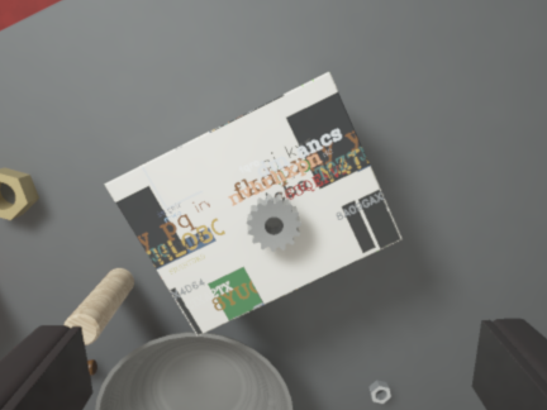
<question>Give me the depth of the bowl at pixel (194, 397).</question>
<answer>14.2 inches, roughly.</answer>
<question>What is the depth value of the cylinder at pixel (101, 304)?</question>
<answer>It's roughly 11.0 inches from the lens.</answer>
<question>How far from the camera would you say the gear at pixel (277, 232) is?</question>
<answer>Around 9.4 inches.</answer>
